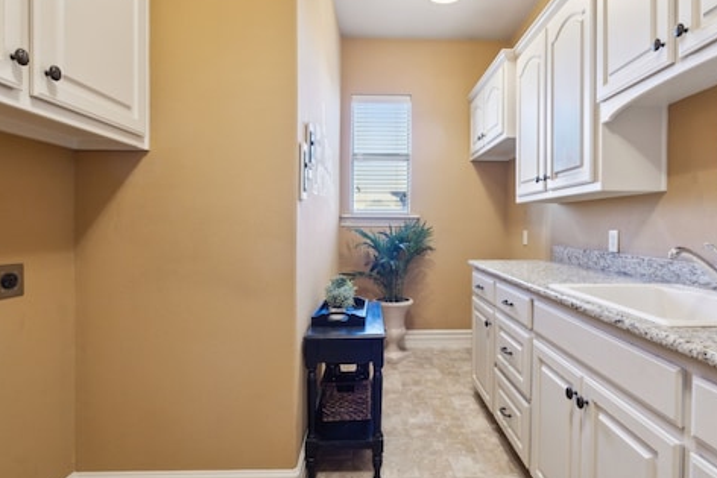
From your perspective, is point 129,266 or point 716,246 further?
point 129,266

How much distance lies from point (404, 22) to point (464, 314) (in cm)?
276

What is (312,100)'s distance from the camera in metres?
2.11

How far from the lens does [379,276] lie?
11.8ft

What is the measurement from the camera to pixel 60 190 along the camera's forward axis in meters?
1.58

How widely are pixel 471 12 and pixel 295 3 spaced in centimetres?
215

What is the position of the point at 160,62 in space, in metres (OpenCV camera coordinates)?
(-0.81, -0.73, 1.63)

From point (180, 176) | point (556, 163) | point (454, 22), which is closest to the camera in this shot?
point (180, 176)

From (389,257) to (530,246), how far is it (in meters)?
1.21

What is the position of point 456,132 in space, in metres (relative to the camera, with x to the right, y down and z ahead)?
(0.97, -1.04, 3.66)

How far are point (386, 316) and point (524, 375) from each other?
71.8 inches

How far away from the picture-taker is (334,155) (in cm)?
327

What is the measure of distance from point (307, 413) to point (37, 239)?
1307 millimetres

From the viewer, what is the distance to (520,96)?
8.20 ft

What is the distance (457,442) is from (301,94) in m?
1.98

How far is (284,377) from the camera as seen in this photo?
5.44 ft

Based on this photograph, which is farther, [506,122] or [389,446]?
[506,122]

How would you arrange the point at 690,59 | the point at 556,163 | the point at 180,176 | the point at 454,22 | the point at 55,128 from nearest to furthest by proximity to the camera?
the point at 690,59 → the point at 55,128 → the point at 180,176 → the point at 556,163 → the point at 454,22

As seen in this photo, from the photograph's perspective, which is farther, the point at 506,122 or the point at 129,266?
the point at 506,122

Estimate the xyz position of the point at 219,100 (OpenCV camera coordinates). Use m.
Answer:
(-0.57, -0.58, 1.63)

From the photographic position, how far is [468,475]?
1821 millimetres

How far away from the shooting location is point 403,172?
3777mm

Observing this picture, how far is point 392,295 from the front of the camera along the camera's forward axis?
3.56 metres
